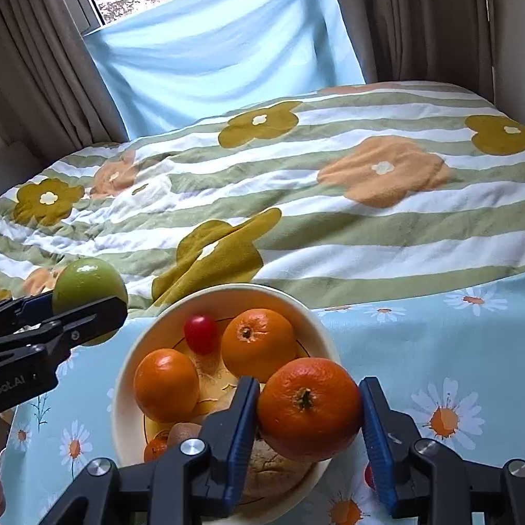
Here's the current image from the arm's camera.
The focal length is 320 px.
If the camera's far clipping plane were pulled steadily inward, which of the orange tangerine at x=311, y=409 or the pale brown fruit at x=269, y=463 would get clipped first?
[A] the orange tangerine [B] the pale brown fruit
B
If the image is given a quarter turn clockwise, would the orange tangerine at x=311, y=409 end up below or above the cherry tomato at x=200, y=334?
[A] below [B] above
A
Going straight to the cherry tomato at x=200, y=334 from the orange tangerine at x=311, y=409, does the wrist move toward the image's right or left side?
[A] right [B] left
B
If the gripper is at the image centre, which way, left or right, must it move in the image to reach the light blue daisy cloth at x=487, y=367?
[A] right [B] left
A
